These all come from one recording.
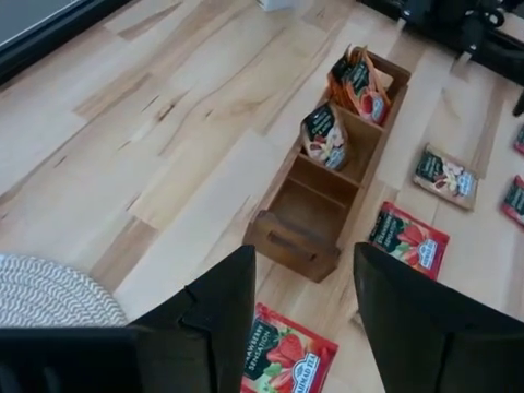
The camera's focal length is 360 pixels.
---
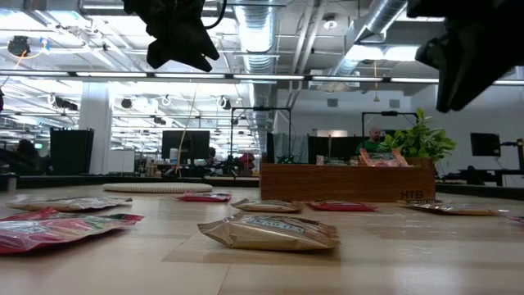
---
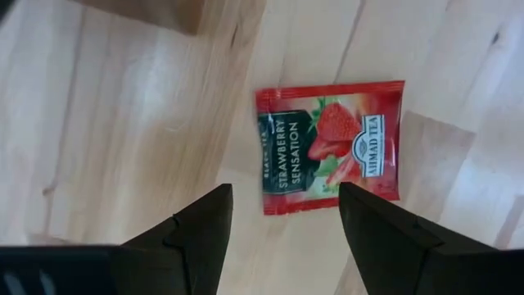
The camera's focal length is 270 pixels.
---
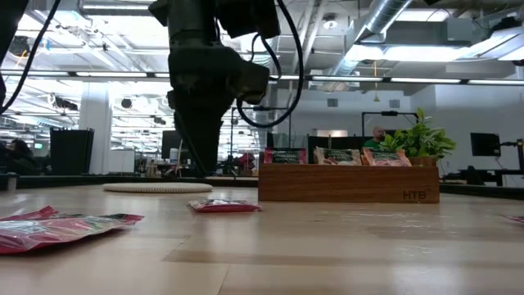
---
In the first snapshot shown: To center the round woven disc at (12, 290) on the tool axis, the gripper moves 205 mm to the left and 96 mm down.
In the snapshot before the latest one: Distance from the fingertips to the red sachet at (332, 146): 43 mm.
